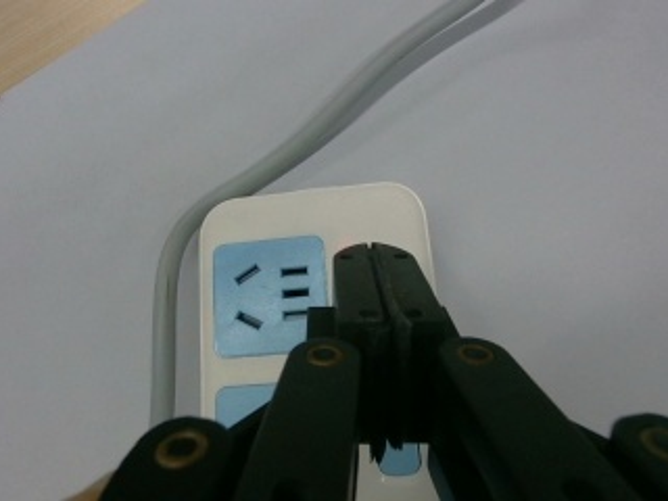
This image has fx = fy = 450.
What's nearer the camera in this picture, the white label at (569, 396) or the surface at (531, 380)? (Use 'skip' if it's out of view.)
skip
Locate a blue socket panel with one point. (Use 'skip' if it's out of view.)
(270, 295)
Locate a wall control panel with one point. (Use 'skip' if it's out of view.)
skip
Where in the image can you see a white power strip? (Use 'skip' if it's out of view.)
(316, 213)
